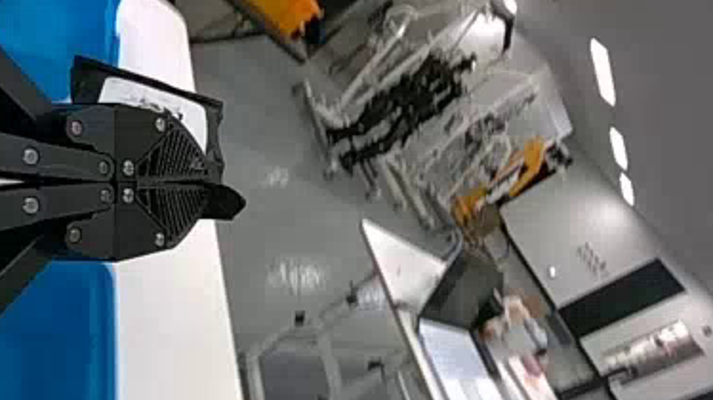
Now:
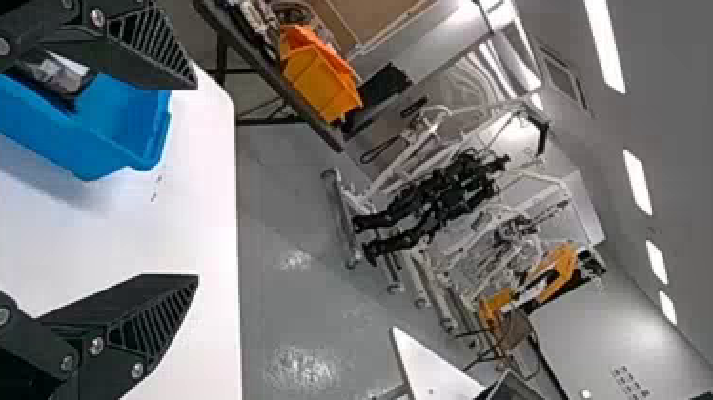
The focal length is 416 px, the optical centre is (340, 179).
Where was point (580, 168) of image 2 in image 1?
[549, 61]
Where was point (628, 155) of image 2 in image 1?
[594, 43]
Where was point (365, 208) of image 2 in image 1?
[337, 119]
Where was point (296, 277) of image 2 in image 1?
[277, 192]
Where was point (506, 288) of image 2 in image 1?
[479, 186]
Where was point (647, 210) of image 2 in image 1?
[610, 100]
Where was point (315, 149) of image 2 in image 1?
[281, 64]
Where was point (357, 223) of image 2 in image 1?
[331, 135]
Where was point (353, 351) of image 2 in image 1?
[336, 252]
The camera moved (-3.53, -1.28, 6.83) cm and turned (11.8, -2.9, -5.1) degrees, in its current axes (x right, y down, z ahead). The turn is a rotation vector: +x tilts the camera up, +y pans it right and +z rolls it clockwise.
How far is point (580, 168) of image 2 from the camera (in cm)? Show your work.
Match in image 1: (549, 61)
Lens distortion: small
With the camera's turn undone = (549, 61) rotated by (-11.8, 2.9, 5.1) degrees = (575, 167)
Shift in x = 575 - 580 = -5 px, too small to triangulate
Estimated depth ~ 661.3 cm
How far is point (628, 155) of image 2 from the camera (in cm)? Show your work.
Match in image 1: (594, 43)
Lens distortion: small
With the camera's turn undone = (594, 43) rotated by (-11.8, 2.9, 5.1) degrees = (620, 154)
Shift in x = 620 - 628 = -8 px, too small to triangulate
Estimated depth ~ 475.3 cm
